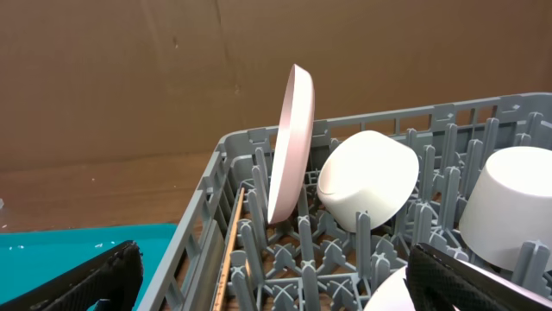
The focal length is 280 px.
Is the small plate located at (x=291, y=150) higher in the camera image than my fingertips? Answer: yes
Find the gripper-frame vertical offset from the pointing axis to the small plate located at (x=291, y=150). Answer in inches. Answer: 1.0 down
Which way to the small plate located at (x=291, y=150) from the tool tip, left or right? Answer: right
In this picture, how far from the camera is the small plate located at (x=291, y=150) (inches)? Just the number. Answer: 9.5
